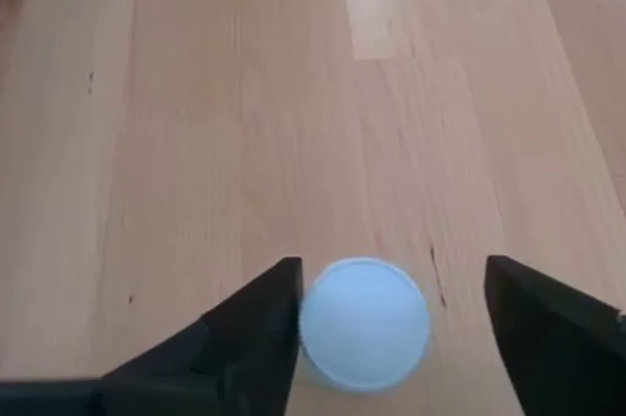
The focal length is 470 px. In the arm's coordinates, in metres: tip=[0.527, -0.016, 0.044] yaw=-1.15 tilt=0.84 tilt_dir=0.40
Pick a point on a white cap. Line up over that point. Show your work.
White cap: at (365, 322)
Going straight down, the gripper lands at: (404, 279)
Gap right in the picture ≈ -0.009 m
Gap up in the picture ≈ -0.012 m
Picture right, in the arm's axes = (cos(yaw), sin(yaw)) = (cos(-1.15), sin(-1.15)) = (0.408, -0.913)
Picture up, in the arm's axes = (-sin(yaw), cos(yaw)) = (0.913, 0.408)
Move = gap right · picture right + gap up · picture up = -0.009 · (0.408, -0.913) + (-0.012) · (0.913, 0.408) = (-0.015, 0.003) m
New position = tip + move = (0.527, -0.016) + (-0.015, 0.003) = (0.512, -0.013) m
Length of the move = √((-0.015)² + 0.003²) = 0.015 m
Lined up to begin with (within 0.02 m)? 0.015 < 0.02, so yes
